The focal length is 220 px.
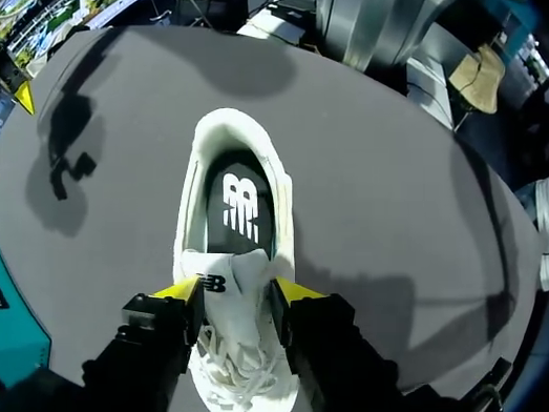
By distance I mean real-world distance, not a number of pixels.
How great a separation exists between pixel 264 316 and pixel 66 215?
0.991 ft

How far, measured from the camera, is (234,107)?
0.260 m

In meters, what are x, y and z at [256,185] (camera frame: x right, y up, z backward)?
(-0.016, 0.018, -0.194)

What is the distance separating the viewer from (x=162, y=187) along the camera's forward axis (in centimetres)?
23.0

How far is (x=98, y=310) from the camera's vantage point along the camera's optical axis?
18.8 centimetres

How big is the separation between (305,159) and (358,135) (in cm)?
8.3

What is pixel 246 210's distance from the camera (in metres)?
0.193

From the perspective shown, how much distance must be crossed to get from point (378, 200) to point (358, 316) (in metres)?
0.134

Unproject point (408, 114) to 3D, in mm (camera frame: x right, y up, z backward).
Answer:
(213, 138, -278)

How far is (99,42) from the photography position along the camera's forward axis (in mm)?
301

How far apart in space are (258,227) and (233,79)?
21.5 cm

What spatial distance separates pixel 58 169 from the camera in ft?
0.735

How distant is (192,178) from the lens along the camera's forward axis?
0.475 ft

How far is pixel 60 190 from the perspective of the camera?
0.217 metres

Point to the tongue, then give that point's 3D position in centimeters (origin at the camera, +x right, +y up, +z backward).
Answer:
[227,273], at (-2.5, -3.8, -11.7)

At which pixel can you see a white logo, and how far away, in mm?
(239, 206), 193 mm

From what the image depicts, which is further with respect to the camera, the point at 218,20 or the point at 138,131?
the point at 218,20

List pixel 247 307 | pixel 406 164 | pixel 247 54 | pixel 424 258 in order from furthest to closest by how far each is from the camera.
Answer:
pixel 247 54, pixel 406 164, pixel 424 258, pixel 247 307

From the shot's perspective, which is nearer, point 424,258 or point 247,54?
point 424,258
